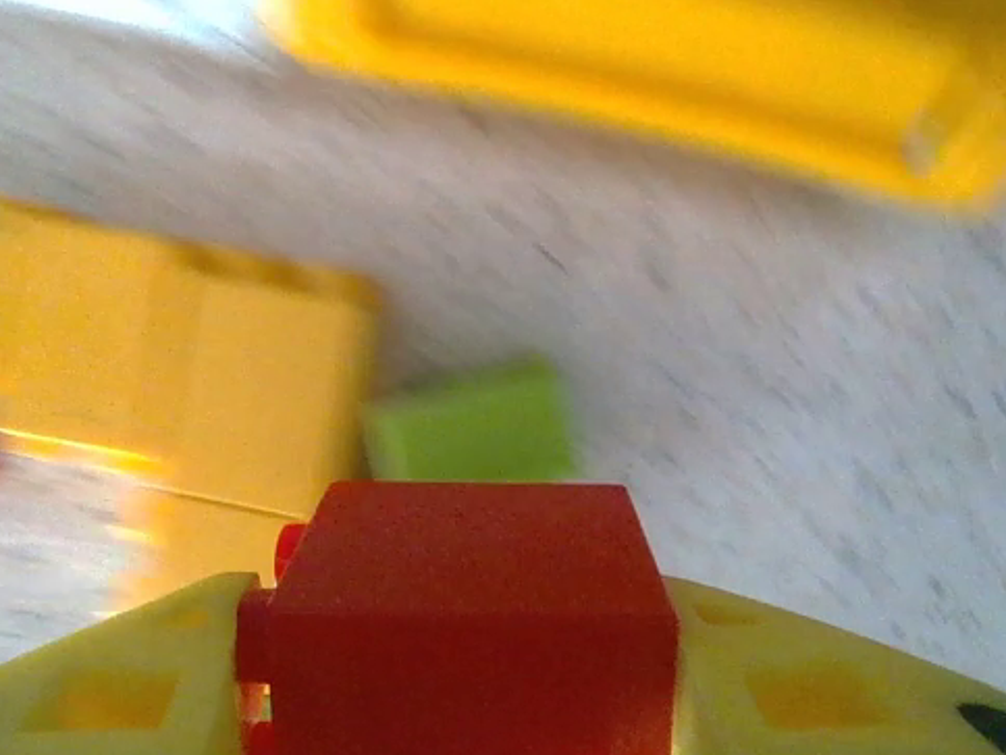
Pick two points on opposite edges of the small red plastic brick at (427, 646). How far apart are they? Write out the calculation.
Real size ≈ 3.6 cm
Edge pixels: (269, 646), (676, 646)
Size in the image = 676 - 269 = 407 px
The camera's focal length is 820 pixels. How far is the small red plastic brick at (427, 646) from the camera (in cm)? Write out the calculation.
Depth = focal length * real size / size in the image = 820 * 3.6 / 407 = 7.3 cm
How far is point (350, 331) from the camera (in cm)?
13.7
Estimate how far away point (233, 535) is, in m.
0.140
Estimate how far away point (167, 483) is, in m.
0.140
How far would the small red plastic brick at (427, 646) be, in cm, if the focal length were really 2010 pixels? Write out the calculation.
Depth = focal length * real size / size in the image = 2010 * 3.6 / 407 = 17.8 cm
